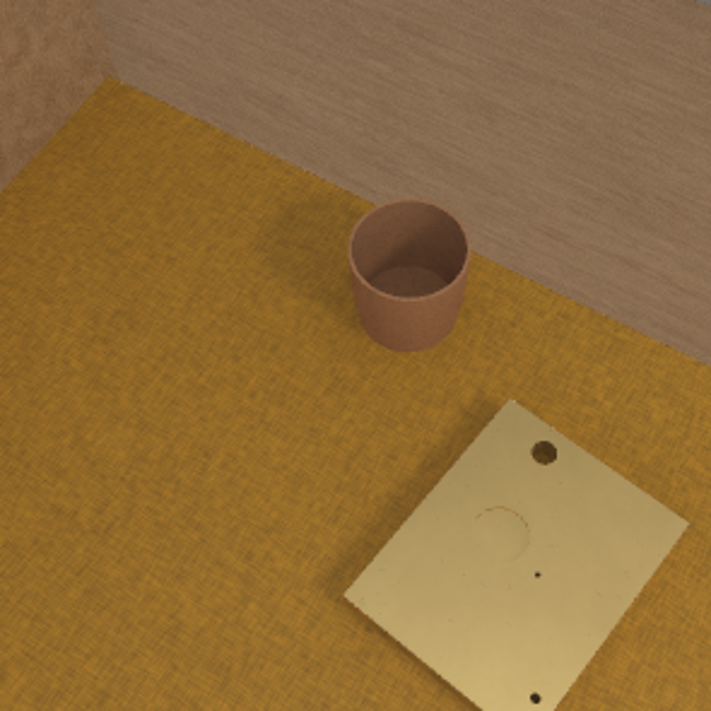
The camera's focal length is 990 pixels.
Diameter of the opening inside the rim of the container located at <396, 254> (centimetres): 9.3
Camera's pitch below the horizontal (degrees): 62
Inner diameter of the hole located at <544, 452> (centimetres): 2.1
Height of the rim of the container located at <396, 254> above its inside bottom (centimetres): 8.9
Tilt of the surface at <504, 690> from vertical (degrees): 90
